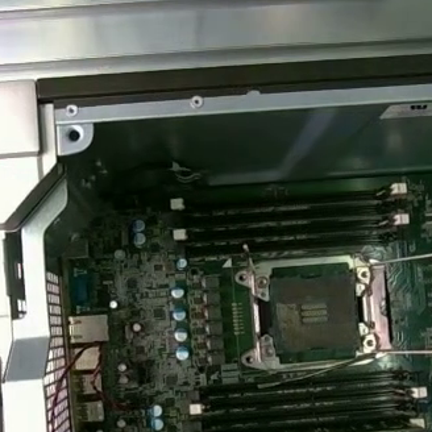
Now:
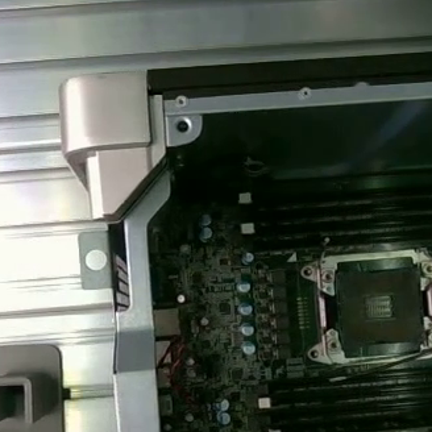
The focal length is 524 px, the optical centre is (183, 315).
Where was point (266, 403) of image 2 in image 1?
[197, 409]
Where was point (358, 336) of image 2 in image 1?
[293, 342]
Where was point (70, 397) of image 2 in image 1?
hidden
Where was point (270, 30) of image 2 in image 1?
[209, 36]
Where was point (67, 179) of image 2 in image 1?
hidden
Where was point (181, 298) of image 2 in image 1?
[113, 304]
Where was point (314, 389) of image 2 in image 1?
[249, 395]
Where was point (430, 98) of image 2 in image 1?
[324, 106]
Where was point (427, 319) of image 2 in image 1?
[362, 325]
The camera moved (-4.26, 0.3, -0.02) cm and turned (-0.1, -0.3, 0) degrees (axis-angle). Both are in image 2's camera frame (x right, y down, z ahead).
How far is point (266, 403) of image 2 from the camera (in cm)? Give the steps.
Match in image 1: (197, 409)
Lens distortion: small
Corrected for the turn = (197, 409) rotated by (0.1, 0.3, 0) degrees = (200, 408)
Disparity in x = 200 - 266 = -66 px
Pixels from centre = 200 - 183 = 17 px
Depth = (focal length * move right - pixels from centre * move ahead) / disparity = (524 * (-4.26) - 17 * (-0.02)) / (-66) = (-2232.24 - (-0.34)) / (-66) = -2231.9 / (-66) = 33.8 cm
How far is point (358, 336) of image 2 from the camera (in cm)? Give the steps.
Match in image 1: (293, 342)
Lens distortion: small
Corrected for the turn = (293, 342) rotated by (0.1, 0.3, 0) degrees = (296, 341)
Disparity in x = 296 - 358 = -62 px
Pixels from centre = 296 - 183 = 113 px
Depth = (focal length * move right - pixels from centre * move ahead) / disparity = (524 * (-4.26) - 113 * (-0.02)) / (-62) = (-2232.24 - (-2.26)) / (-62) = -2229.98 / (-62) = 36.0 cm
